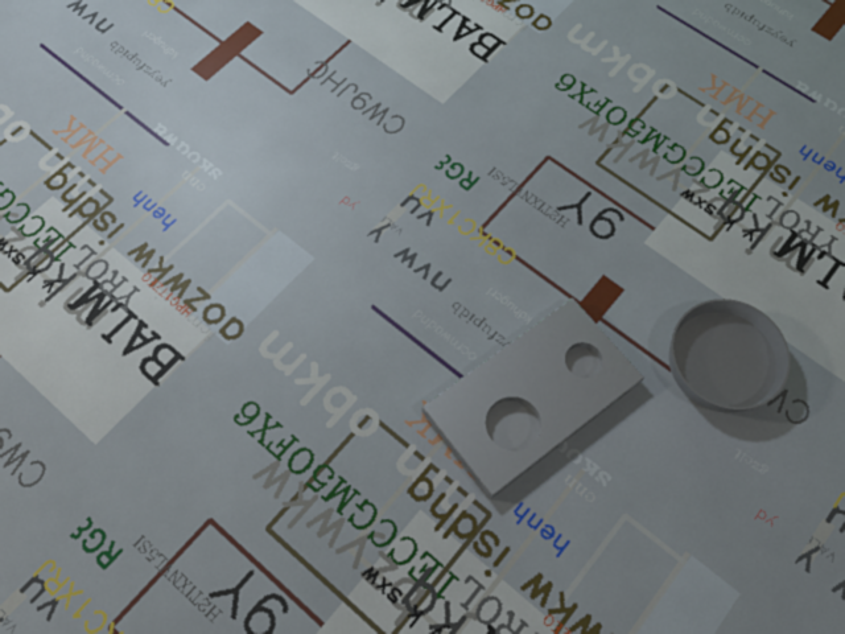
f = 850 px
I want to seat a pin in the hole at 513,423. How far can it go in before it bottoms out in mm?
7
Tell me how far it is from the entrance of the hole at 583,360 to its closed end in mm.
6
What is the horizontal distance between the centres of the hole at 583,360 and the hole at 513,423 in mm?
48
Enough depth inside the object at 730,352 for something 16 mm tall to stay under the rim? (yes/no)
No
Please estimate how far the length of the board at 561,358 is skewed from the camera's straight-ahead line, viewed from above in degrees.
52
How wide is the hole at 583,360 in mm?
19
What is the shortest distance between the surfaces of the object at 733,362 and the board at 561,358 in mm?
15
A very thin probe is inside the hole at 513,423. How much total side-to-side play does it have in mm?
27
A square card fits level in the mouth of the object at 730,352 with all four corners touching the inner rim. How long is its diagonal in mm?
56
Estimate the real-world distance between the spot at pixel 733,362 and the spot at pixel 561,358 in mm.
87
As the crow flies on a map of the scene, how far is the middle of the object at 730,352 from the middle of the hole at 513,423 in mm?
112
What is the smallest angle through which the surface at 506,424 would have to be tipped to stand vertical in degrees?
90
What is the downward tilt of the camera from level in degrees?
67
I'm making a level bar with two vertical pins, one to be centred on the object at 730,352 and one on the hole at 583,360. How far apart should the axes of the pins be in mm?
71
